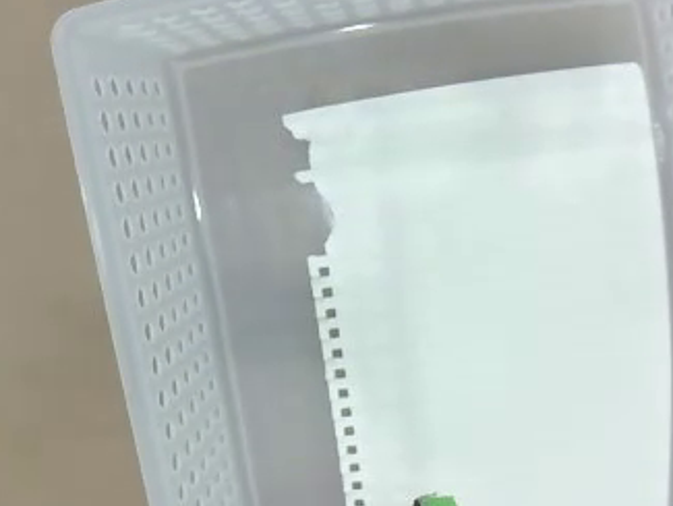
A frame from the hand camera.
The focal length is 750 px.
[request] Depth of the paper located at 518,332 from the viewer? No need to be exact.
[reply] 11 inches
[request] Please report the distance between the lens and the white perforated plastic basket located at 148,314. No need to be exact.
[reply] 10 inches
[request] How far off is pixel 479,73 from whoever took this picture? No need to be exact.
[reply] 11 inches
